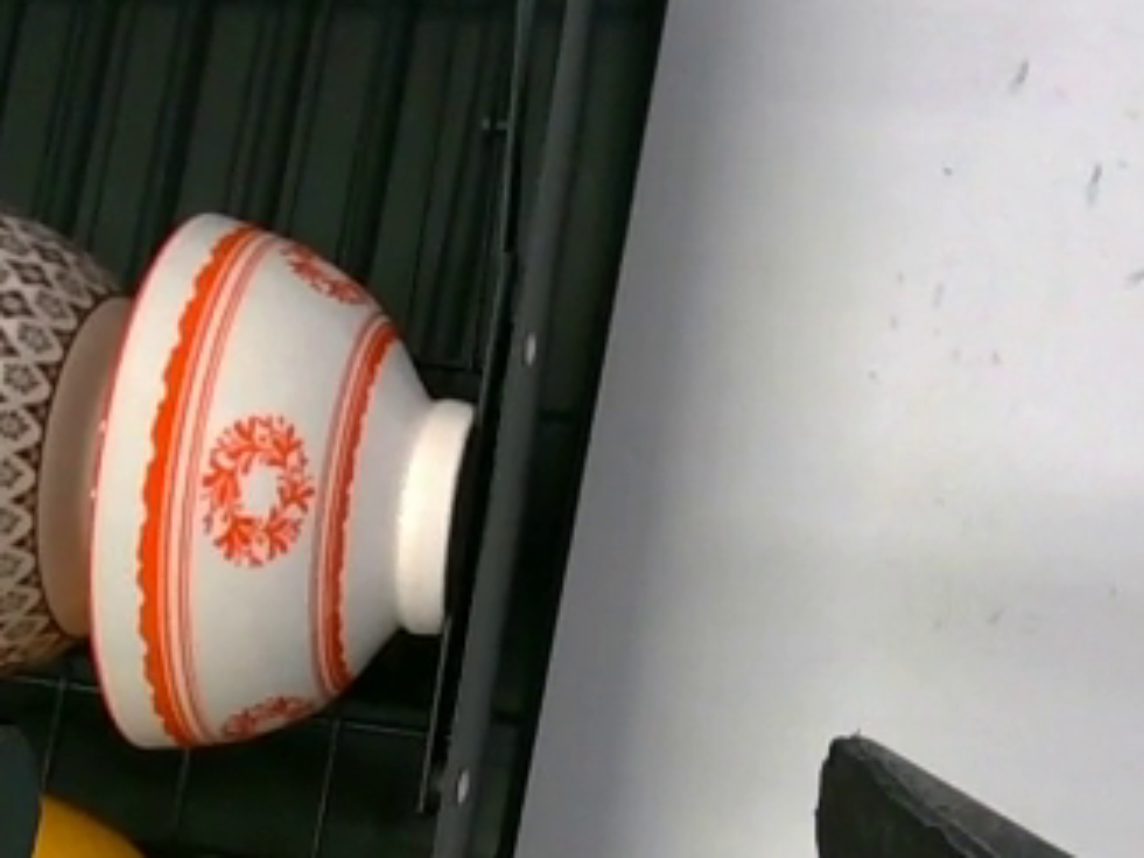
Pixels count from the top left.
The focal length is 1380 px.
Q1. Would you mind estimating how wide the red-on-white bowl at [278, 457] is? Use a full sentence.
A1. From the image, the width of the red-on-white bowl at [278, 457] is estimated at 6.7 cm.

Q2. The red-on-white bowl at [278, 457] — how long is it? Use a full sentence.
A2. Taking its longest dimension, the red-on-white bowl at [278, 457] measures about 9.8 cm.

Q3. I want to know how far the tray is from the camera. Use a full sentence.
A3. From the viewpoint of this photo, the tray is 38.4 cm away.

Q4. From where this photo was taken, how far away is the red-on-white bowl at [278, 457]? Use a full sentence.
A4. By my estimate, the red-on-white bowl at [278, 457] is 25.0 cm from the camera.

